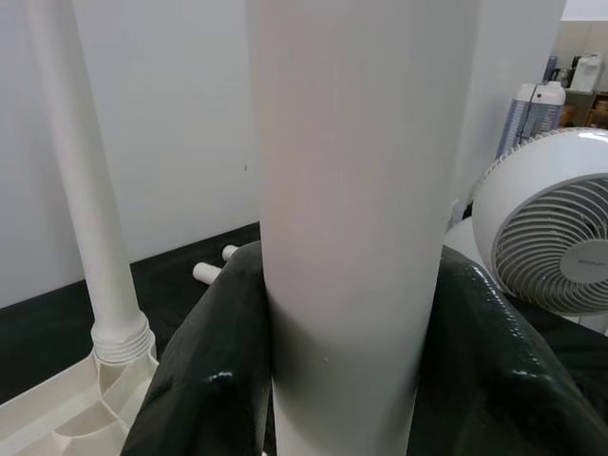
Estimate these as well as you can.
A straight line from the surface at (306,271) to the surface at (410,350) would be 0.9 inches long.
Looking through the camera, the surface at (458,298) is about 2.6 inches away.
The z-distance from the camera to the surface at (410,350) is 2.7 inches.
